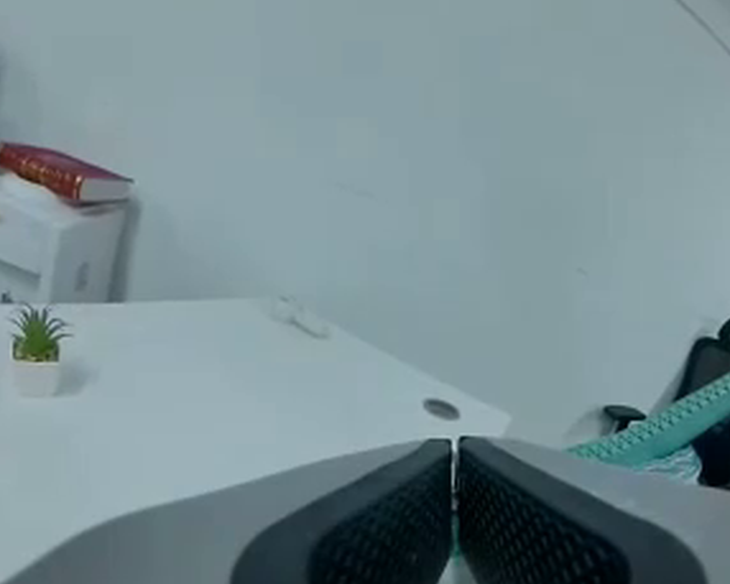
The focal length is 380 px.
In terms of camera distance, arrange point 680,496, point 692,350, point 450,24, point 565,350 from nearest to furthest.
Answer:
point 680,496 < point 450,24 < point 565,350 < point 692,350

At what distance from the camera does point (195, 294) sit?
1.02 metres

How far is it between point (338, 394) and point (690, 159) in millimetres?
1495

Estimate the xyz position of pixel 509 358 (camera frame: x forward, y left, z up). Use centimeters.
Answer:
(119.2, -45.9, -22.5)

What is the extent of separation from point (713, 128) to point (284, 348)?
5.653 ft

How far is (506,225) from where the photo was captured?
106.1 centimetres

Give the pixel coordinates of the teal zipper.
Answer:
[690,416]

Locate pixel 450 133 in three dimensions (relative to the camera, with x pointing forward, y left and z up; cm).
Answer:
(96.6, -22.1, 42.8)

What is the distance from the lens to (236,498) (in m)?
0.08

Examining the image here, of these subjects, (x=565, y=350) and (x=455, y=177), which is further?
(x=565, y=350)

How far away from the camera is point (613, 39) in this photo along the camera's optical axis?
3.021ft

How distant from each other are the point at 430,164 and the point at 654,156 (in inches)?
33.60

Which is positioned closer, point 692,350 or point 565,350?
point 565,350

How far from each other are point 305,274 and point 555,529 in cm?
99.4

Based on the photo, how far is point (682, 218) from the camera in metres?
1.14

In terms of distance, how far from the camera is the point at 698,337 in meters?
1.33

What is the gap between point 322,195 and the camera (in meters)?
0.98

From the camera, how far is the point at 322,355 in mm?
766
